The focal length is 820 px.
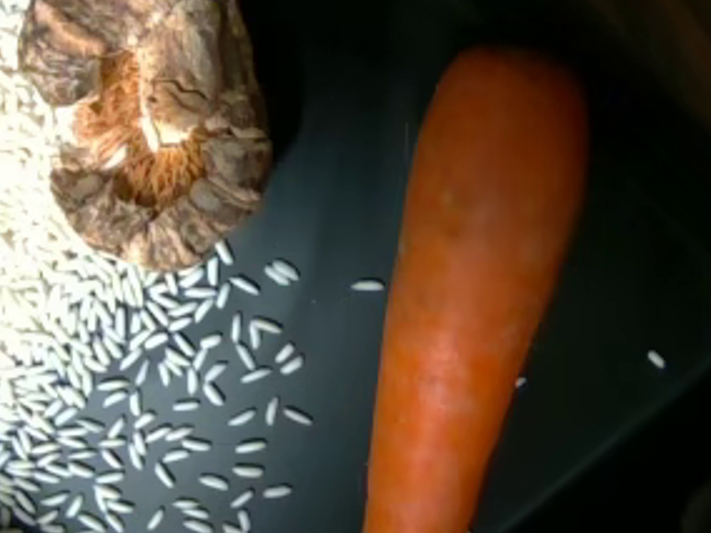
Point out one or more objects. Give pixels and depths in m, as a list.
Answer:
- orange carrot (461, 334): 0.146 m

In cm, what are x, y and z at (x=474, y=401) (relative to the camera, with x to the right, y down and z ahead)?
(2.2, 2.5, 15.2)

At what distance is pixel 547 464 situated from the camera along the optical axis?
19.1 cm

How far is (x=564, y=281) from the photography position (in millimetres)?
177

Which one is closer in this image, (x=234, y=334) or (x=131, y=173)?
(x=131, y=173)

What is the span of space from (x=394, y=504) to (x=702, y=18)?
11.4 cm

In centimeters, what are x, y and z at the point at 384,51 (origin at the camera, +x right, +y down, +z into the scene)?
(0.6, -4.3, 16.1)

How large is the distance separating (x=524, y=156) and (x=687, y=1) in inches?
2.27

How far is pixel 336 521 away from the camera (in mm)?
195

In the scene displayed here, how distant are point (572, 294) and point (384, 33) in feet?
0.22

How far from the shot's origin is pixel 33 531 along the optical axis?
7.69 inches

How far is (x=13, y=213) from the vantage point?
0.17 m

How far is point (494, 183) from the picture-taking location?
0.445ft

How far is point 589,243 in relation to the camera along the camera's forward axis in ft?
0.57

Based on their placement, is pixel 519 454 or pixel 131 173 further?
pixel 519 454

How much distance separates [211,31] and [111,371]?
3.34 inches

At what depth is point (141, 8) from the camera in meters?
0.13
